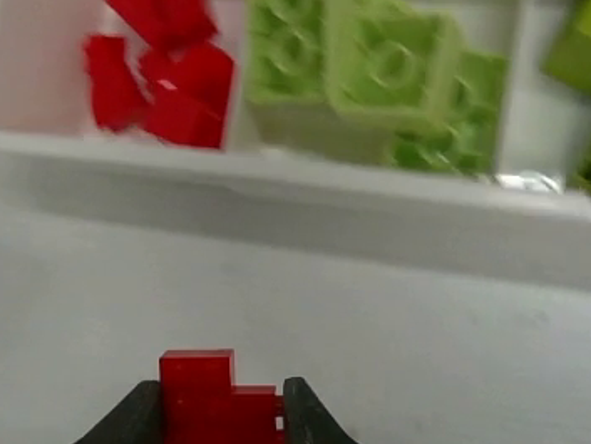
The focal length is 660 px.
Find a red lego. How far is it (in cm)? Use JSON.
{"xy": [186, 14], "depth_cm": 25.0}
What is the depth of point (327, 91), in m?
0.206
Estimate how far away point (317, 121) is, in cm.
22.7
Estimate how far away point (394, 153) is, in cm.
21.8
